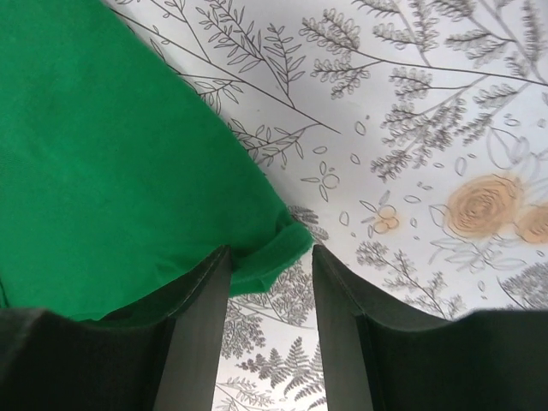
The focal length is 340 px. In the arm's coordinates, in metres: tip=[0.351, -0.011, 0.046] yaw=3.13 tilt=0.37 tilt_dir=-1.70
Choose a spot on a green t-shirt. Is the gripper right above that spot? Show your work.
Green t-shirt: pixel (126, 181)
Where the gripper would land: (269, 229)
Offset right in the image ~ -0.066 m
Offset up in the image ~ 0.024 m
Image right, in the arm's axes = (cos(yaw), sin(yaw)) = (cos(3.13), sin(3.13)) = (-1.000, 0.012)
Image up, in the arm's axes = (-sin(yaw), cos(yaw)) = (-0.012, -1.000)
Move = offset right * image right + offset up * image up = -0.066 * (-1.000, 0.012) + 0.024 * (-0.012, -1.000) = (0.066, -0.025) m
Target = tip + move = (0.351, -0.011) + (0.066, -0.025) = (0.417, -0.036) m
Length of the move = sqrt(0.066**2 + (-0.025)**2) = 0.071 m
Lined up (within 0.02 m)? 0.071 >= 0.02, so no
